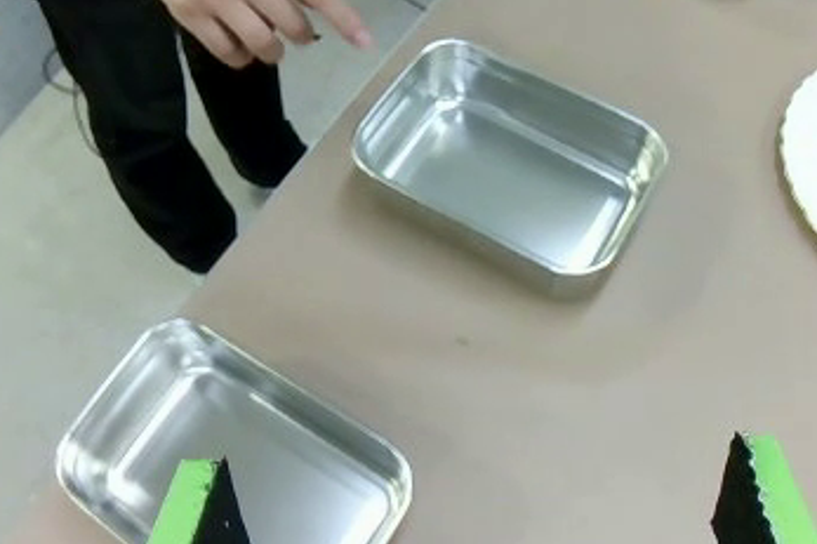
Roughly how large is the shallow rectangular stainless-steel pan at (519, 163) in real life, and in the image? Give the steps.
True size ≈ 18.6 cm
Edge pixels: (383, 94), (631, 225)
Size in the image = √((631 - 383)² + (225 - 94)²) = 280 px
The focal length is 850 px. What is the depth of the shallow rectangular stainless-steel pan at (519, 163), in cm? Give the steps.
Distance = focal length × true size / size in the image = 850 × 18.6 / 280 = 56.5 cm
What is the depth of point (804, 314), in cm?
53.1
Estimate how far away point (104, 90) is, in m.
1.031
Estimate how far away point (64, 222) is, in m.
1.674
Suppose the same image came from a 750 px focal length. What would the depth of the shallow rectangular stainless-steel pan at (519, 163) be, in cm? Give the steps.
Distance = focal length × true size / size in the image = 750 × 18.6 / 280 = 49.8 cm
